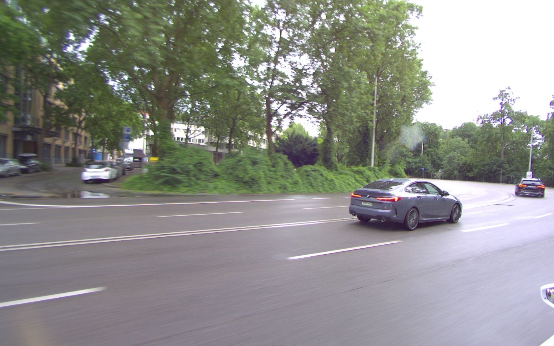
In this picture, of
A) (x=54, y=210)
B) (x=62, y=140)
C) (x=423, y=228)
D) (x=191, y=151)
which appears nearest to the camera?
(x=423, y=228)

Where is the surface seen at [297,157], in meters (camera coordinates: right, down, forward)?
(3.01, -2.86, 47.12)

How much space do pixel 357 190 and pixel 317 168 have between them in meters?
17.9

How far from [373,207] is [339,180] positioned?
1909cm

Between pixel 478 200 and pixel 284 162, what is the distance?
534 inches

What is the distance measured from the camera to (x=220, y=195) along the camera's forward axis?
16.7m

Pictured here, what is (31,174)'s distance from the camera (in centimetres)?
2468

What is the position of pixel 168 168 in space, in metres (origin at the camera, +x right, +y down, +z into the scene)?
(-7.28, -0.41, 18.64)

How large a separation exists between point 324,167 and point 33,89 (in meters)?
40.4

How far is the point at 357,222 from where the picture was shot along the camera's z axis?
8507 millimetres

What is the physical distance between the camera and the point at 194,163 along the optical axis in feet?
63.8

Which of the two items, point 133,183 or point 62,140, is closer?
point 133,183

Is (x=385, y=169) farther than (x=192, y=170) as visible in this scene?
Yes

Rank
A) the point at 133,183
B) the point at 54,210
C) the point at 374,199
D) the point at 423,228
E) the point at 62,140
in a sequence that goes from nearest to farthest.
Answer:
the point at 374,199
the point at 423,228
the point at 54,210
the point at 133,183
the point at 62,140

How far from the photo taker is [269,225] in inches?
309

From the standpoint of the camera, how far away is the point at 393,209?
7662mm

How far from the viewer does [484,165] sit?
2724 inches

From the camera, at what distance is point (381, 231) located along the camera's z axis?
24.7ft

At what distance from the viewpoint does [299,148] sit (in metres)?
46.4

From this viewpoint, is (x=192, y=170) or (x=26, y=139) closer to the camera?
(x=192, y=170)

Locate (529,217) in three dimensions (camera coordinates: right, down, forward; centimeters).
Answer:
(935, 152, 1059)

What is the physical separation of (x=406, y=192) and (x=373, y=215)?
158 centimetres

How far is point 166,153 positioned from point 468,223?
17816mm
